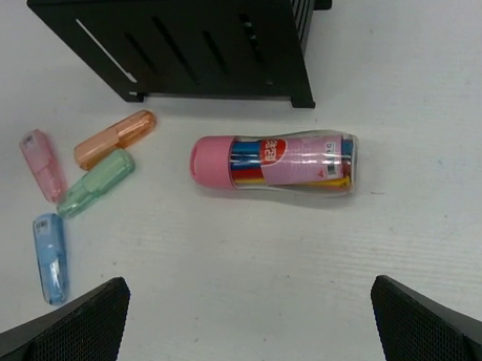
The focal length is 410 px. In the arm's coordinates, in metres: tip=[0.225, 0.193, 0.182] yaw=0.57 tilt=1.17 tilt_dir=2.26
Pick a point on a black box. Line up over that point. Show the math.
Black box: at (186, 34)
Spot straight below the gripper: (316, 314)
Offset right in the picture ~ -0.067 m
Offset up in the picture ~ 0.183 m
Picture right, in the arm's axes = (cos(yaw), sin(yaw)) = (cos(0.57), sin(0.57)) = (0.842, 0.540)
Picture up, in the arm's axes = (-sin(yaw), cos(yaw)) = (-0.540, 0.842)
Move = offset right * picture right + offset up * picture up = -0.067 * (0.842, 0.540) + 0.183 * (-0.540, 0.842) = (-0.155, 0.118) m
Target = tip + move = (0.225, 0.193) + (-0.155, 0.118) = (0.070, 0.311) m
Length of the move = sqrt((-0.155)**2 + 0.118**2) = 0.195 m
Lined up already (within 0.02 m)? 0.195 >= 0.02, so no
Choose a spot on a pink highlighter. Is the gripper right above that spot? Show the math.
Pink highlighter: at (37, 147)
Spot straight below the gripper: (316, 314)
Offset right in the picture ~ -0.263 m
Offset up in the picture ~ 0.164 m
Picture right, in the arm's axes = (cos(yaw), sin(yaw)) = (cos(0.57), sin(0.57)) = (0.842, 0.540)
Picture up, in the arm's axes = (-sin(yaw), cos(yaw)) = (-0.540, 0.842)
Move = offset right * picture right + offset up * picture up = -0.263 * (0.842, 0.540) + 0.164 * (-0.540, 0.842) = (-0.310, -0.004) m
Target = tip + move = (0.225, 0.193) + (-0.310, -0.004) = (-0.085, 0.189) m
Length of the move = sqrt((-0.310)**2 + (-0.004)**2) = 0.310 m
Lined up (within 0.02 m)? 0.310 >= 0.02, so no
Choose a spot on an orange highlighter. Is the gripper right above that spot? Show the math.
Orange highlighter: at (137, 126)
Spot straight below the gripper: (316, 314)
Offset right in the picture ~ -0.156 m
Offset up in the picture ~ 0.172 m
Picture right, in the arm's axes = (cos(yaw), sin(yaw)) = (cos(0.57), sin(0.57)) = (0.842, 0.540)
Picture up, in the arm's axes = (-sin(yaw), cos(yaw)) = (-0.540, 0.842)
Move = offset right * picture right + offset up * picture up = -0.156 * (0.842, 0.540) + 0.172 * (-0.540, 0.842) = (-0.224, 0.061) m
Target = tip + move = (0.225, 0.193) + (-0.224, 0.061) = (0.001, 0.254) m
Length of the move = sqrt((-0.224)**2 + 0.061**2) = 0.232 m
Lined up (within 0.02 m)? 0.232 >= 0.02, so no
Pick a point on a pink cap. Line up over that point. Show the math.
Pink cap: at (209, 160)
Spot straight below the gripper: (316, 314)
Offset right in the picture ~ -0.073 m
Offset up in the picture ~ 0.117 m
Picture right, in the arm's axes = (cos(yaw), sin(yaw)) = (cos(0.57), sin(0.57)) = (0.842, 0.540)
Picture up, in the arm's axes = (-sin(yaw), cos(yaw)) = (-0.540, 0.842)
Move = offset right * picture right + offset up * picture up = -0.073 * (0.842, 0.540) + 0.117 * (-0.540, 0.842) = (-0.125, 0.059) m
Target = tip + move = (0.225, 0.193) + (-0.125, 0.059) = (0.100, 0.252) m
Length of the move = sqrt((-0.125)**2 + 0.059**2) = 0.138 m
Lined up already (within 0.02 m)? 0.138 >= 0.02, so no
